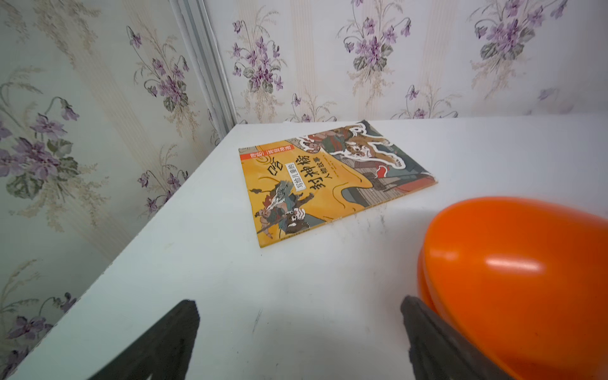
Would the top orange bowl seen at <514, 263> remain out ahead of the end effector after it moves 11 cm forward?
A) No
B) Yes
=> A
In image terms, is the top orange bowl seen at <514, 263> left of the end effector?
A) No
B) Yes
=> A
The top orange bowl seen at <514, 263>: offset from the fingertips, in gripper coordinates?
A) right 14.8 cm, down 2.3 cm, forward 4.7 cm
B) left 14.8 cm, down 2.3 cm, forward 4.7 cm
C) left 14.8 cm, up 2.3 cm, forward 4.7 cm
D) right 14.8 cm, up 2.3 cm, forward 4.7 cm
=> A
